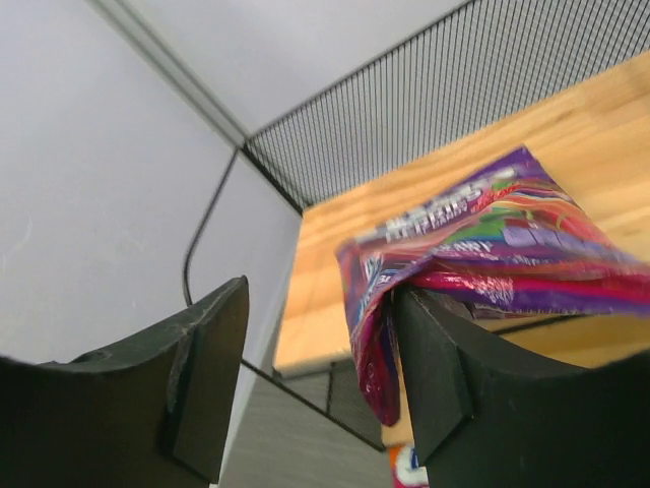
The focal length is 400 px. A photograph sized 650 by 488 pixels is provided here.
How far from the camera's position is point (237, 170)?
62.7cm

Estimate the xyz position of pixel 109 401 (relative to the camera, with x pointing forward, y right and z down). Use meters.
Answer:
(0.055, -0.031, 0.022)

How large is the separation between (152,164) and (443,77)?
38.0 cm

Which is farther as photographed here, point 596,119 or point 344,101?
point 344,101

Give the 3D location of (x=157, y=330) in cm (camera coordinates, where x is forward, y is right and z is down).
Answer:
(9.3, -4.0, 2.1)

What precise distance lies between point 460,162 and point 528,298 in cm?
17.1

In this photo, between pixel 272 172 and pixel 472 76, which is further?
pixel 272 172

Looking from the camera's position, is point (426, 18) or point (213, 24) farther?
point (213, 24)

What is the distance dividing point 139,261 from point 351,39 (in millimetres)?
368

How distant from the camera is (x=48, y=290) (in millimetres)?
406

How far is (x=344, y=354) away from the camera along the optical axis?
22.8 centimetres

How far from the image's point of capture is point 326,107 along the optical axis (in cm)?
55.1

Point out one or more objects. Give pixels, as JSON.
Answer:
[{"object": "bag", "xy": [477, 239]}]

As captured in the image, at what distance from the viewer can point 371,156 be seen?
1.963 feet

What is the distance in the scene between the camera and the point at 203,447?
97mm

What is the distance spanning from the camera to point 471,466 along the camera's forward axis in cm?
7.5

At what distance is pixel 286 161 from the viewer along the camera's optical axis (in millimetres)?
655

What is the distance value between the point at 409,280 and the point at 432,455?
56 millimetres
